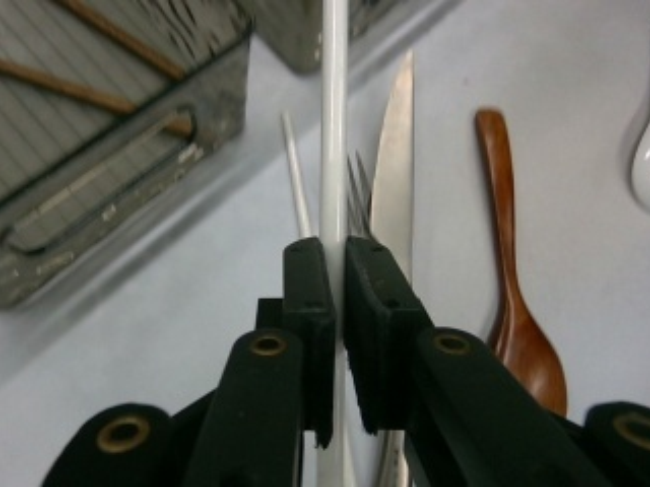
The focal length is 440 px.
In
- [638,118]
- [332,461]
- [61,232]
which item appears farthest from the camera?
[638,118]

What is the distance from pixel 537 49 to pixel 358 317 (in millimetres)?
262

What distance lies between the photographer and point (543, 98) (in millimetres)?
267

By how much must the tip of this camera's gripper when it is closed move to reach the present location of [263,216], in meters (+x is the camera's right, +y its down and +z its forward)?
(-0.034, -0.021, 0.108)

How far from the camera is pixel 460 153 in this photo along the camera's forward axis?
0.249 m

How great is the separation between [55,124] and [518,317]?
24.9cm

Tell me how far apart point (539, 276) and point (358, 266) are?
0.624 ft

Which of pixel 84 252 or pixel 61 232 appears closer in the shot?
pixel 61 232

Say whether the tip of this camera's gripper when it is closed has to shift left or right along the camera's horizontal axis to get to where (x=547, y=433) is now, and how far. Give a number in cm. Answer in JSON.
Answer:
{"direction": "right", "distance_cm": 2.4}

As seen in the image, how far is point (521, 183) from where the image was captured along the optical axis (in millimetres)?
252

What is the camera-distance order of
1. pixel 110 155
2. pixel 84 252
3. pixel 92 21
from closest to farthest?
pixel 110 155, pixel 84 252, pixel 92 21

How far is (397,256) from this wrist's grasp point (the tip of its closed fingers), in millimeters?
108

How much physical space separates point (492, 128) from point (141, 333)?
210 mm

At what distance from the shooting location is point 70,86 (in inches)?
8.32

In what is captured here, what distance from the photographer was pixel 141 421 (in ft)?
0.181

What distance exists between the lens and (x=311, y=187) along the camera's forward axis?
230 mm

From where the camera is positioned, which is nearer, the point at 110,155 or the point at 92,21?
the point at 110,155

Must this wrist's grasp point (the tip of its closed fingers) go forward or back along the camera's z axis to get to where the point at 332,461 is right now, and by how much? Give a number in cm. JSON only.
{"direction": "back", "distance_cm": 1.9}

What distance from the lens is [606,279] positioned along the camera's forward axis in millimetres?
249

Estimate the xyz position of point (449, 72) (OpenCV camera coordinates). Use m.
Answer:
(0.072, -0.099, 0.260)

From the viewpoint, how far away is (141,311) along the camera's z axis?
0.200 meters

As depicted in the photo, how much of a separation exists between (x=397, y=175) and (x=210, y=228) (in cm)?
9.6

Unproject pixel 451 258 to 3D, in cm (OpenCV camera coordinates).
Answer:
(6.6, 0.8, 23.5)

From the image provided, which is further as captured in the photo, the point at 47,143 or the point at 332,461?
the point at 47,143

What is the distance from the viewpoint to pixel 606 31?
11.28 inches

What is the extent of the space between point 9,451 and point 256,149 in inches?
6.98

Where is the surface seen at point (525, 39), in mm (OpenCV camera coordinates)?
(121, -124, 274)
